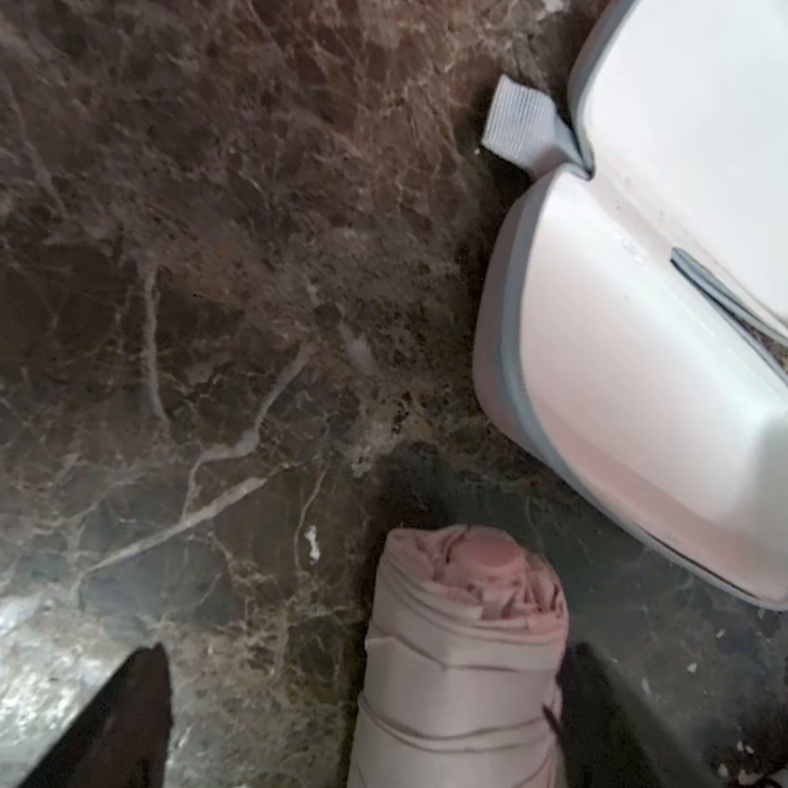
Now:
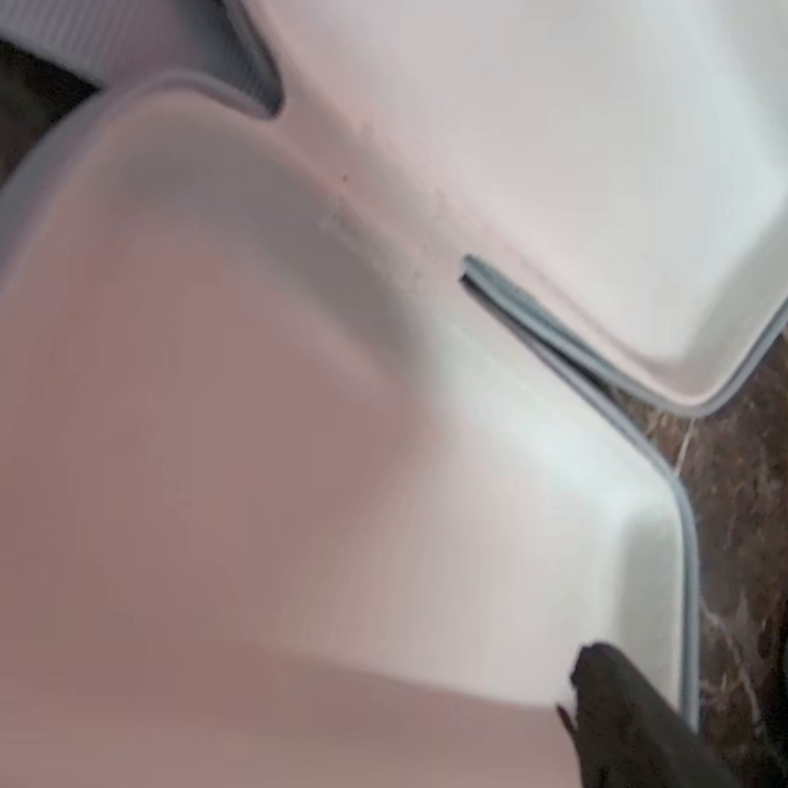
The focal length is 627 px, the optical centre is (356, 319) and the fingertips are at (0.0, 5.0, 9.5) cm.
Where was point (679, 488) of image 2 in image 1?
out of view
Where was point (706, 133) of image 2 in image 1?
out of view
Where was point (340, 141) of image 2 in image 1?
[615, 187]
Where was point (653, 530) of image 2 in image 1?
[784, 432]
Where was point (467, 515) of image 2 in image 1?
[666, 396]
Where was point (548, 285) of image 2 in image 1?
[720, 266]
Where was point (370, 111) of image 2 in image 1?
[629, 171]
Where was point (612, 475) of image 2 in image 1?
[756, 390]
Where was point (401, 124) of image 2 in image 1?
[643, 176]
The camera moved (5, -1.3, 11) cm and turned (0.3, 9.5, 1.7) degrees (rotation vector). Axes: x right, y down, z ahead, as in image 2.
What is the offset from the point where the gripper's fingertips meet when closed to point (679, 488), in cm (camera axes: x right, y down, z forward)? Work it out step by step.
Same point in image 1: out of view, so can't triangulate
Estimated depth ≈ 15.4 cm
Right of the camera ≈ 8.0 cm
Down from the camera ≈ 3.9 cm
Offset = (right, down, depth) − fingertips = (8.0, 3.9, 15.4) − (0.0, 5.0, 9.5) = (8.0, -1.1, 5.9) cm
Between the fingers? no
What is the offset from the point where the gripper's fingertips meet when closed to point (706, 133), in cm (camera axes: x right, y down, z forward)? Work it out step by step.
Same point in image 1: out of view, so can't triangulate
Estimated depth ≈ 16.3 cm
Right of the camera ≈ 9.1 cm
Down from the camera ≈ -4.5 cm
Offset = (right, down, depth) − fingertips = (9.1, -4.5, 16.3) − (0.0, 5.0, 9.5) = (9.1, -9.5, 6.8) cm
Between the fingers? no
